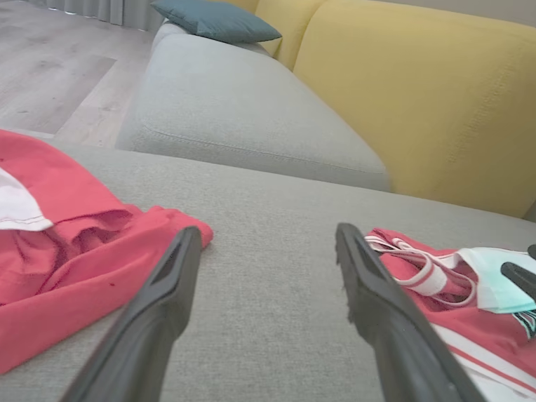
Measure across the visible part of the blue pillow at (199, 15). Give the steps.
Real span ≈ 65.7 cm
Endpoints: (152, 3), (281, 37)
Span in the image = √((281 - 152)² + (37 - 3)²) = 133 px
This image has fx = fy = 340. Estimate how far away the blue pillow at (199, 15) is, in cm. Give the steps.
Distance = focal length · real span / span in the image = 340 · 65.7 / 133 = 168.0 cm
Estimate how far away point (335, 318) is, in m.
0.259
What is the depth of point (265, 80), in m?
1.022
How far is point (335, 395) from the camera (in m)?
0.210
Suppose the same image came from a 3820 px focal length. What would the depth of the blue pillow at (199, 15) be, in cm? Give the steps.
Distance = focal length · real span / span in the image = 3820 · 65.7 / 133 = 1887.0 cm
